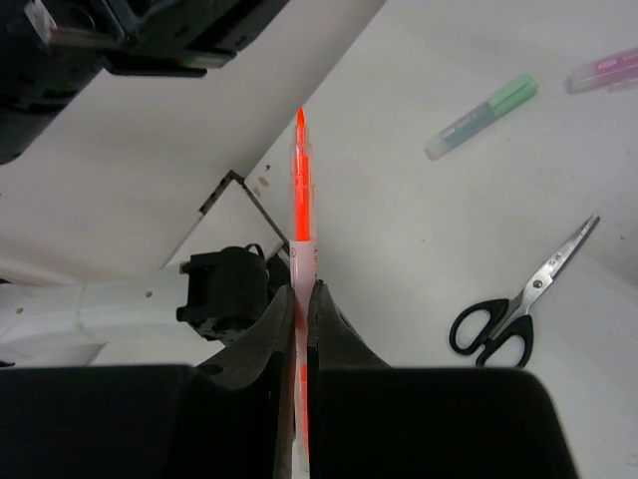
From the lens, the thin red-orange pen at <300, 180> is about 13.3 cm away.
The camera's distance to the point at <271, 74> is greater than its distance to the green highlighter at <483, 118> by 21.4 cm.
Depth comparison of the black-handled scissors at <524, 300> and the point at <35, 78>: the farther is the black-handled scissors at <524, 300>.
Measured from the camera, the point at <548, 91> is 37.6 cm away.
The distance separating the point at <188, 245> and the thin red-orange pen at <300, 180> is roughly 58.5 cm.
